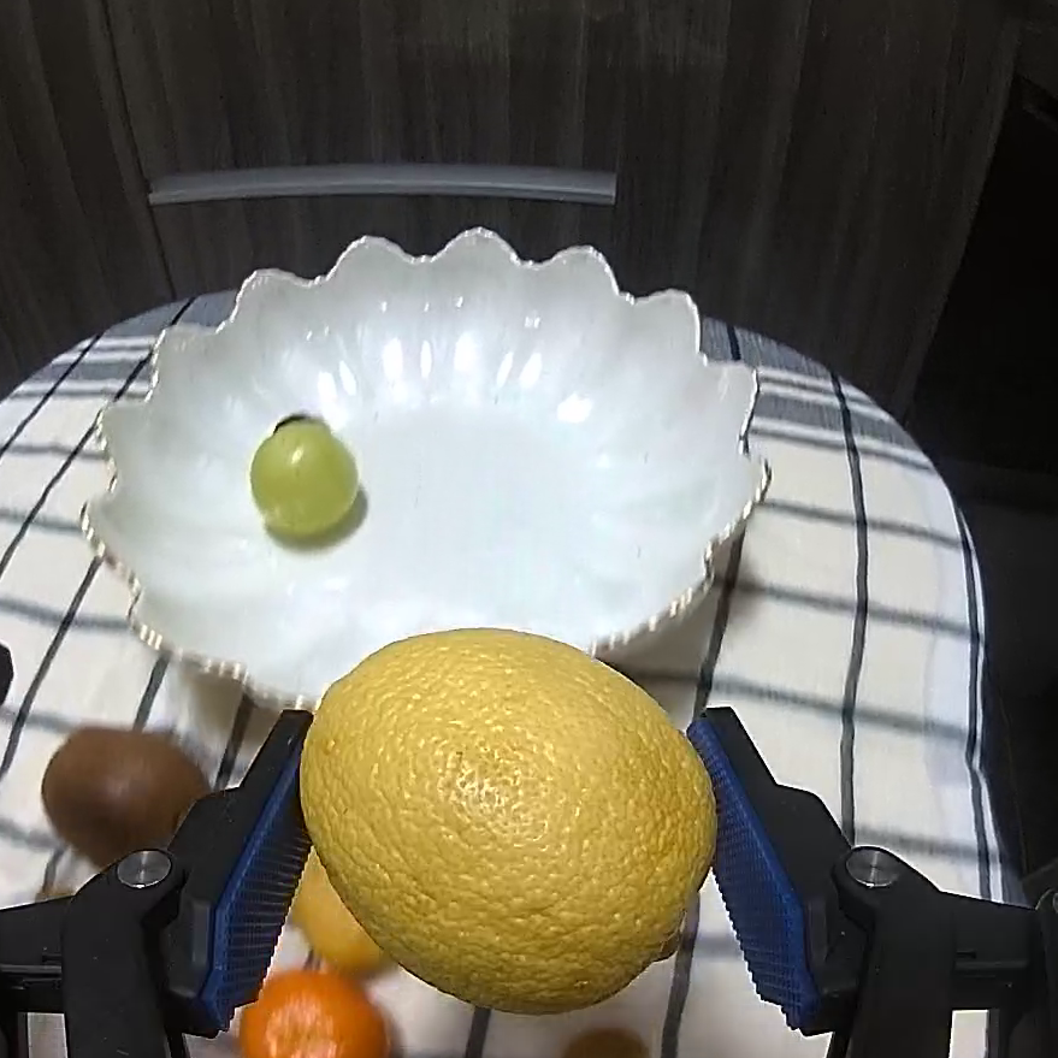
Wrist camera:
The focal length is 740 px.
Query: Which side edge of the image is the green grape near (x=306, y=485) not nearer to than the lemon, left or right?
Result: Right
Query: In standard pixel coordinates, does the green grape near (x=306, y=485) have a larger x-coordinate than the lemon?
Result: No
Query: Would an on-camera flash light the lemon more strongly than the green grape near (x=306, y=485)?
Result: Yes
